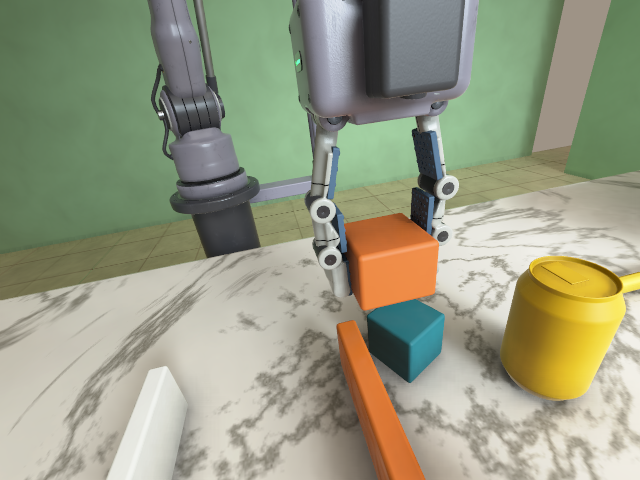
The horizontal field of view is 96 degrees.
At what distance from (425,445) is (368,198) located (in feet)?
9.173

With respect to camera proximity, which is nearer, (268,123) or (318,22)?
(318,22)

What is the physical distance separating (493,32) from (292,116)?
213.8 centimetres

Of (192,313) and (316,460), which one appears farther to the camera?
(192,313)

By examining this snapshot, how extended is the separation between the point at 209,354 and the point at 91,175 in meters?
3.184

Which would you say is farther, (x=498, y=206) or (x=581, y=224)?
(x=498, y=206)

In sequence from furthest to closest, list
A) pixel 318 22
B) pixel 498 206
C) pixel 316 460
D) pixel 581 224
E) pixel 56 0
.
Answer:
pixel 56 0
pixel 498 206
pixel 581 224
pixel 316 460
pixel 318 22

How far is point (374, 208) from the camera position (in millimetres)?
2670

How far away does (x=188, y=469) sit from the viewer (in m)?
0.215

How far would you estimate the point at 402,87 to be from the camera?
0.108 metres

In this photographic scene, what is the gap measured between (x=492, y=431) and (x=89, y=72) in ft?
10.816

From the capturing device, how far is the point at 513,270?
371 millimetres

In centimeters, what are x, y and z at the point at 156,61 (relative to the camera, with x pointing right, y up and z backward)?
(-136.5, 149.0, -240.2)

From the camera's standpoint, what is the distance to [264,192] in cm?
59.4

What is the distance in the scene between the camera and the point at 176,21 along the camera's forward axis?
0.391 meters

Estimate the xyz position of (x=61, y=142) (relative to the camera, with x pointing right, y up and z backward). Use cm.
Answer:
(-226.3, 85.3, -251.8)

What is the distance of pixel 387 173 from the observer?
3.249m

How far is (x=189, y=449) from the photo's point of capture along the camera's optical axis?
0.227 metres

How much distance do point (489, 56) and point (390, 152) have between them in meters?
1.325

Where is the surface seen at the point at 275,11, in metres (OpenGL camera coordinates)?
(-0.373, 1.916, -2.412)

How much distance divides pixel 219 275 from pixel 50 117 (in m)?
3.094

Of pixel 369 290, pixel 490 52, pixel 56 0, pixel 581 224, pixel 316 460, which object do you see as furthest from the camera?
pixel 490 52

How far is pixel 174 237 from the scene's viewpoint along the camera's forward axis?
265.3 cm
